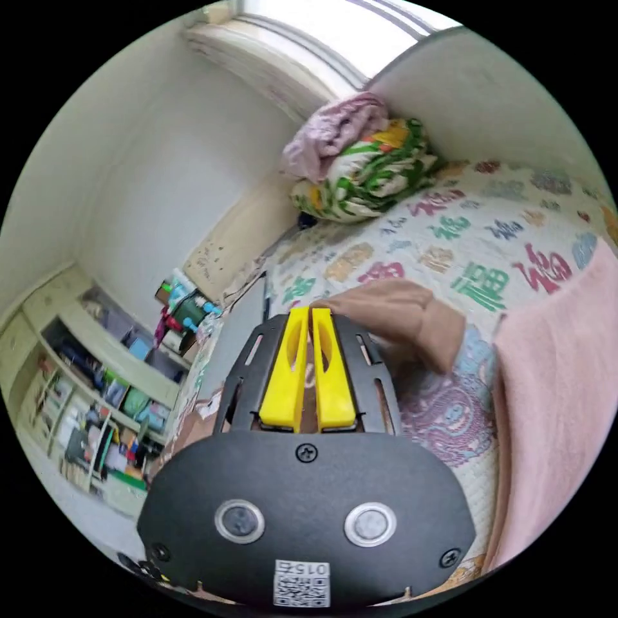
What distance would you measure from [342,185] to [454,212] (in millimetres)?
528

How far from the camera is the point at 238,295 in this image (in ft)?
6.057

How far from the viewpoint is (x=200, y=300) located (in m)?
2.382

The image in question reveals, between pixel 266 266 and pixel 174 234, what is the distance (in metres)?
1.676

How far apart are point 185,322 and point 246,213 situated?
172.6 centimetres

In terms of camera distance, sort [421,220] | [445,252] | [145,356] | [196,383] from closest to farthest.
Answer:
[445,252] < [421,220] < [196,383] < [145,356]

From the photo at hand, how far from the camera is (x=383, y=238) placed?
683 mm

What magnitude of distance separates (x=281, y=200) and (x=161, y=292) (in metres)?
2.361

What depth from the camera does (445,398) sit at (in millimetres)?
219

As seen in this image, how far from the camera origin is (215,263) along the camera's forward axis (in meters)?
2.334

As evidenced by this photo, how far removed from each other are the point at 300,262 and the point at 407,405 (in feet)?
3.500

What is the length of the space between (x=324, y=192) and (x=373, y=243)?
48.2cm

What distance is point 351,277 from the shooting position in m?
0.652

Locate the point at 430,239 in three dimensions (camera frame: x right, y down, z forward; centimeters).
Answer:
(41.0, -23.8, 48.9)

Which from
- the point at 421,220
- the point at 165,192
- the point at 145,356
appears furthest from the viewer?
the point at 145,356

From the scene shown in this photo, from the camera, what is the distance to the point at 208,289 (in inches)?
97.50

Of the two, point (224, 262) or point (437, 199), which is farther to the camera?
point (224, 262)

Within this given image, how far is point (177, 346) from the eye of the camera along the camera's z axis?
7.657 feet

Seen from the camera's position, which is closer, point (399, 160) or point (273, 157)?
point (399, 160)

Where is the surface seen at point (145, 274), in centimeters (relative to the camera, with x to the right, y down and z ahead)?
(-263.3, -61.3, 223.0)

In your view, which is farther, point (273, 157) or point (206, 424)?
point (273, 157)

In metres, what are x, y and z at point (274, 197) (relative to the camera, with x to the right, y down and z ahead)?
(-0.407, -1.465, 2.050)

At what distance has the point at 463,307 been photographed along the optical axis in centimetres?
29.3
